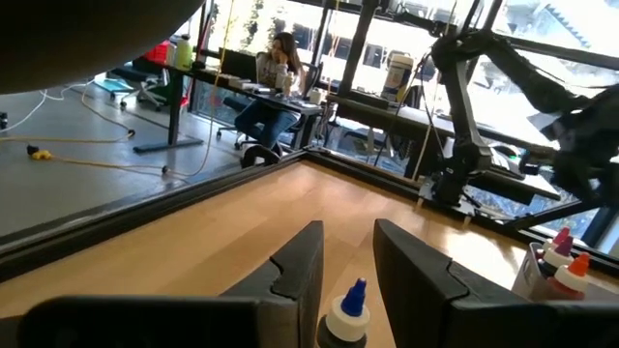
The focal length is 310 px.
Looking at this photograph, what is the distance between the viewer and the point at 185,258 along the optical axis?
0.34m

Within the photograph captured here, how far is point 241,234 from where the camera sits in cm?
41.6

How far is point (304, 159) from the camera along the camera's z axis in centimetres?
79.6

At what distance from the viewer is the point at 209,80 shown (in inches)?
81.99

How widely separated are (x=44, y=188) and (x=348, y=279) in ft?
6.59

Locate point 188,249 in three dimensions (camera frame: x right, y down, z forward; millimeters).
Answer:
(-141, 82, 356)

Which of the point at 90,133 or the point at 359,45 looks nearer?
the point at 359,45

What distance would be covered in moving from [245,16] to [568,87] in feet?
10.65

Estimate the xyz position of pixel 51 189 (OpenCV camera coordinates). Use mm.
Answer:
(-1439, 68, 1712)

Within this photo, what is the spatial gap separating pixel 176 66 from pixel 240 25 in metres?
1.34

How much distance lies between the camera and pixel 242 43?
10.722 ft

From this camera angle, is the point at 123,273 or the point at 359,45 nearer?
the point at 123,273

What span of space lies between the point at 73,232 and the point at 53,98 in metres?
3.73

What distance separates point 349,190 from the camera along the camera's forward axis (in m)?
0.69

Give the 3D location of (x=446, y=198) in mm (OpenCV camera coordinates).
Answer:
(302, 47, 705)

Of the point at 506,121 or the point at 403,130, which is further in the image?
the point at 506,121

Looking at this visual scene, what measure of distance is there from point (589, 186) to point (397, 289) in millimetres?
576

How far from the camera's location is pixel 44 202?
5.247ft

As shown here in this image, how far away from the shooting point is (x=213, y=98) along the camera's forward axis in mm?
3214

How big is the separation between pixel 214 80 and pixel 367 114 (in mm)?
1379

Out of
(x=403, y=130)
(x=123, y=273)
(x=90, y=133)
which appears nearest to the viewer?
(x=123, y=273)

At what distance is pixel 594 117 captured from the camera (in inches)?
20.35

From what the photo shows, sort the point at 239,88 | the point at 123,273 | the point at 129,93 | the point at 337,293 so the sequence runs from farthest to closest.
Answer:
the point at 129,93, the point at 239,88, the point at 337,293, the point at 123,273
